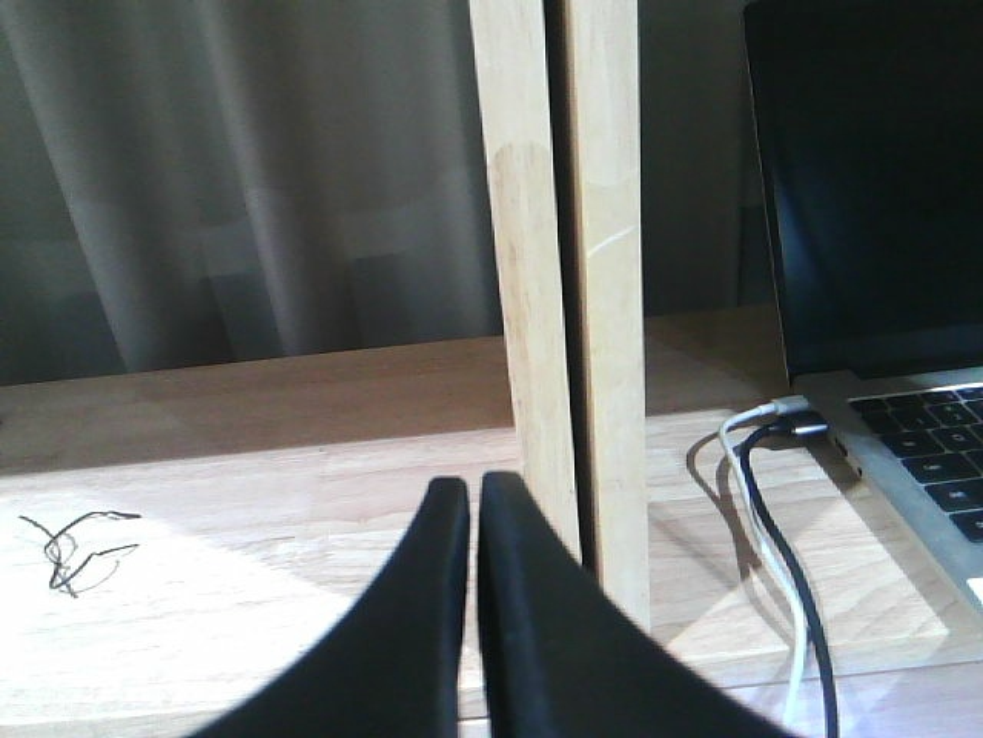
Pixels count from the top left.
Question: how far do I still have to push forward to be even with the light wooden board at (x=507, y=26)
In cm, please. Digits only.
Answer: 11

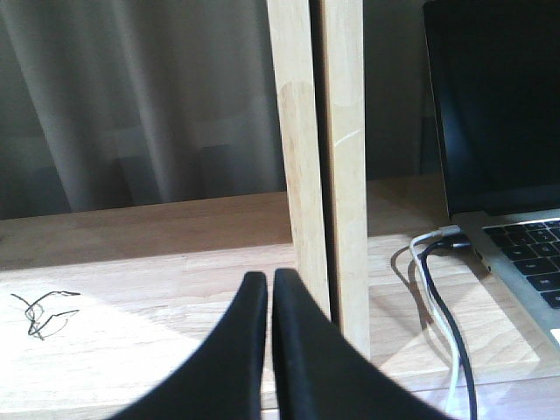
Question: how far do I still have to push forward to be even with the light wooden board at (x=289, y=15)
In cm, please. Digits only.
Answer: 11

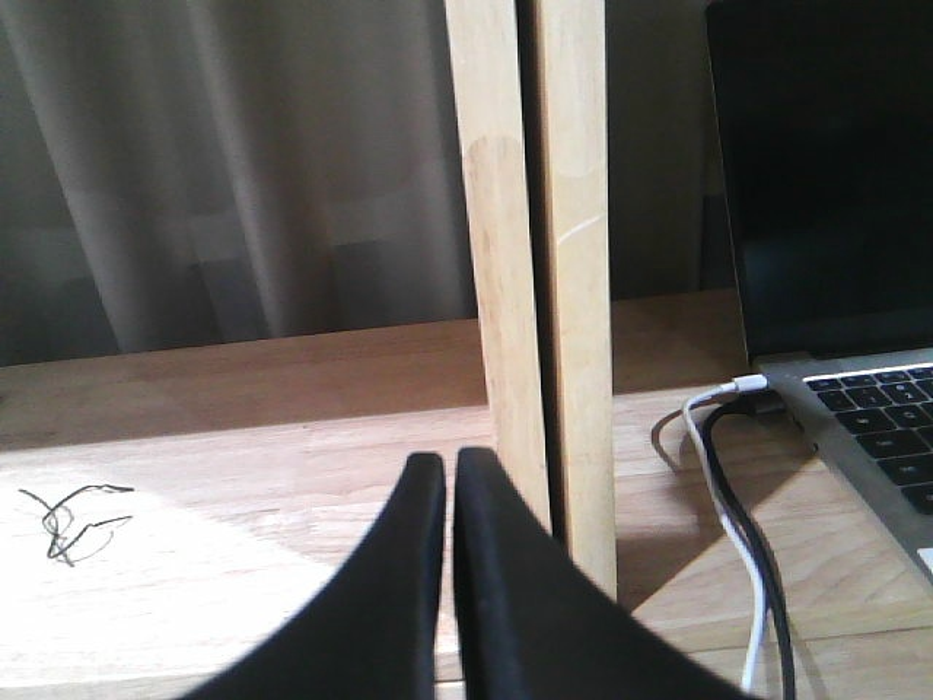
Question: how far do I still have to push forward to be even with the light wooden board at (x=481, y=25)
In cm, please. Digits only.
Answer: 11

